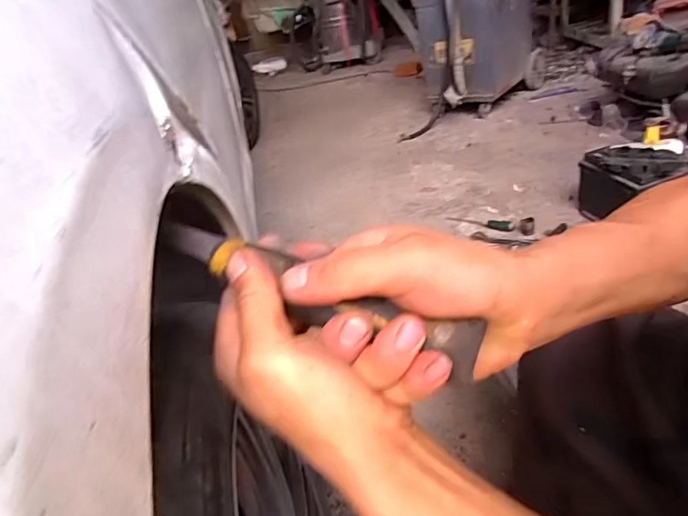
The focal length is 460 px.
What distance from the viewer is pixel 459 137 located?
2470 millimetres

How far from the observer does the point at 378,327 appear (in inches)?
8.40

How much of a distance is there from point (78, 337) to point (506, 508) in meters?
0.201

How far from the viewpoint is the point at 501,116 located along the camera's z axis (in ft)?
8.642

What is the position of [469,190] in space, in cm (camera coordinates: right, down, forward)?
(50.7, -26.6, 185.3)

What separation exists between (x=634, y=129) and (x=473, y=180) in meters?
0.763

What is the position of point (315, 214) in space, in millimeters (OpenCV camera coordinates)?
(-118, -184, 2002)

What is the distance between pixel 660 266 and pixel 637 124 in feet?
7.096

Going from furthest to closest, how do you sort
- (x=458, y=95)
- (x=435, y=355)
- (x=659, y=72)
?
(x=458, y=95) → (x=659, y=72) → (x=435, y=355)

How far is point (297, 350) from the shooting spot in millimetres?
198

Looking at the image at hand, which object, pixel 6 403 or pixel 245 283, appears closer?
pixel 6 403

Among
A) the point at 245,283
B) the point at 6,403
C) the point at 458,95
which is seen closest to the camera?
the point at 6,403

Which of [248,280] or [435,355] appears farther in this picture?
[248,280]

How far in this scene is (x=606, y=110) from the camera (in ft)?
6.516

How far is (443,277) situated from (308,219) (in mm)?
1801

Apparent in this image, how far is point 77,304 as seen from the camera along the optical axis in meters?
0.121

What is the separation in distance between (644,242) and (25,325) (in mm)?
283

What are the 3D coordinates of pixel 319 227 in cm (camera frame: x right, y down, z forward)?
(-9.7, -12.4, 193.0)

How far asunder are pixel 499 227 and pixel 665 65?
87.4 cm

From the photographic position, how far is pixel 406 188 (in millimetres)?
2042

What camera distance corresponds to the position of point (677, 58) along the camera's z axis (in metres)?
1.628

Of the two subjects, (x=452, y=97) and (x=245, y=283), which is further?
(x=452, y=97)

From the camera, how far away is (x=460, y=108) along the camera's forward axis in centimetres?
261.2
